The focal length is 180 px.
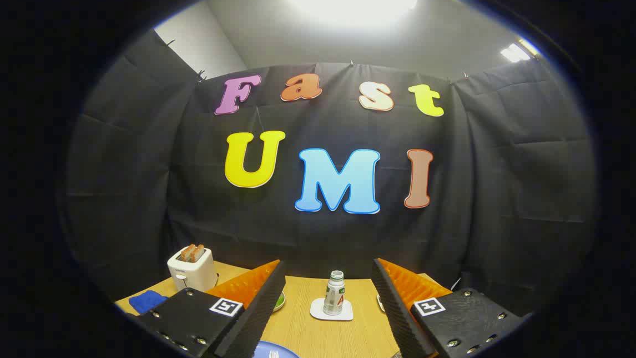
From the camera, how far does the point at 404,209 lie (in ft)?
2.314

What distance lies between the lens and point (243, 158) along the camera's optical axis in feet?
2.645

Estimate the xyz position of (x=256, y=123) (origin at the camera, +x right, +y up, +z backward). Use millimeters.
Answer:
(-306, 313, -822)

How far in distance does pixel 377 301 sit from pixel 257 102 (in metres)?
1.155

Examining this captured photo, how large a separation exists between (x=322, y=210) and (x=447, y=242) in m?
0.614

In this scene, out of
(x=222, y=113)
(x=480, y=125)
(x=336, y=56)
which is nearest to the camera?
(x=480, y=125)

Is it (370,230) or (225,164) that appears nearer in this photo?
(370,230)

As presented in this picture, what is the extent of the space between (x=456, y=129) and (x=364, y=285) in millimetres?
964

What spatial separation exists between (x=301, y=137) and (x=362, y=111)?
1.019 ft

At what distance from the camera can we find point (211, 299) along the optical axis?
59 mm

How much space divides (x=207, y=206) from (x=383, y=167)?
0.876 m

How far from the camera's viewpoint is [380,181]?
0.728 meters

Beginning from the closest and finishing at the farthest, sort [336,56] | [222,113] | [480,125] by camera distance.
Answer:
[480,125]
[222,113]
[336,56]

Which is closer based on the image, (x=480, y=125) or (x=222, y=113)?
(x=480, y=125)

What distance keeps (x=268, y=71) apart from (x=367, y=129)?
2.290ft

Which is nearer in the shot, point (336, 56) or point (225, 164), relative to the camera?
point (225, 164)

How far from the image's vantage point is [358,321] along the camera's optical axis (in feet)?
1.261

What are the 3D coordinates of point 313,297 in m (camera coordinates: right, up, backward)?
(-0.029, -0.512, -0.551)

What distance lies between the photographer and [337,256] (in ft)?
2.367

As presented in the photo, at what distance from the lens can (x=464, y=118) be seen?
67.7cm

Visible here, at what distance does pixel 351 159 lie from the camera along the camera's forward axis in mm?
747

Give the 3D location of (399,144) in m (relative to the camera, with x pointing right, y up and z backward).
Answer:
(0.358, 0.182, -0.736)

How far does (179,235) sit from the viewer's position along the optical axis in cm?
81.6
